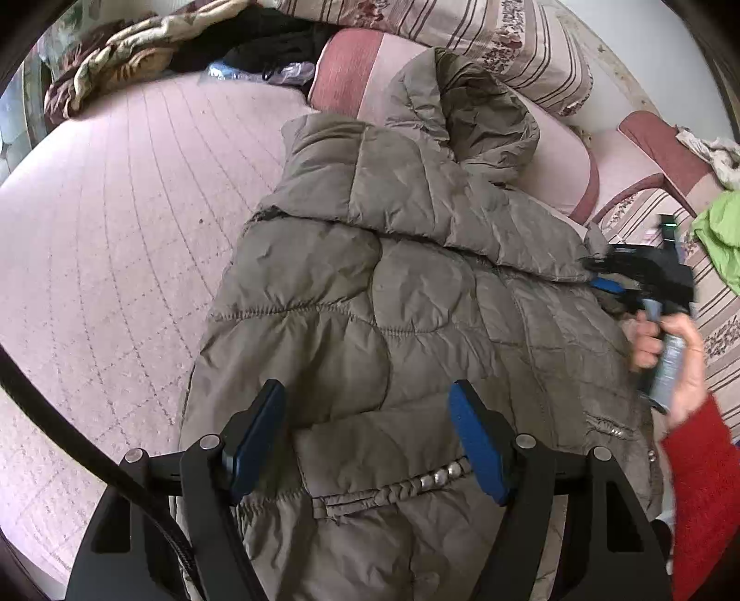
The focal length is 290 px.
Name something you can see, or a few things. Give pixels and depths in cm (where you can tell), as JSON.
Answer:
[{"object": "pink bolster", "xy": [351, 69], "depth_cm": 41.0}, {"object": "patterned blanket", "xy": [115, 60]}, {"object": "grey-brown quilted puffer jacket", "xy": [393, 287], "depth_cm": 20.1}, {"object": "pink bed sheet", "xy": [129, 222]}, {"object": "green garment", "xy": [721, 230]}]

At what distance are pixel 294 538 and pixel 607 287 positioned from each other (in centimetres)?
42.7

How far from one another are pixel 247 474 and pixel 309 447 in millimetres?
66

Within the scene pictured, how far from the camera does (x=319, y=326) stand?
0.547 feet

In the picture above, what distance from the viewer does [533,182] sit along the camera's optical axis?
573 mm

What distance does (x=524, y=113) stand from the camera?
0.40 metres

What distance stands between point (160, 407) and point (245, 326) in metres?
0.08

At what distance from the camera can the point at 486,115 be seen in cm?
42.1

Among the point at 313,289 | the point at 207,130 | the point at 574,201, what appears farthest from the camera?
the point at 574,201

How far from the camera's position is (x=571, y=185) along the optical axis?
0.57 meters

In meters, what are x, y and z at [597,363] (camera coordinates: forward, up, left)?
(0.243, -0.061, -0.262)

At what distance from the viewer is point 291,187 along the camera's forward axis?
203mm

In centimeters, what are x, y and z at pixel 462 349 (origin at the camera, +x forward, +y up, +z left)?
(18.9, -2.8, -6.5)

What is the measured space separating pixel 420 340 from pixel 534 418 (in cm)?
11.2

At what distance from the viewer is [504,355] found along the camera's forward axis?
20.3 centimetres

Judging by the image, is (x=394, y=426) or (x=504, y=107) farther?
(x=504, y=107)

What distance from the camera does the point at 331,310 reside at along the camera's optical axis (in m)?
0.18

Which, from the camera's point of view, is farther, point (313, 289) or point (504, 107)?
point (504, 107)
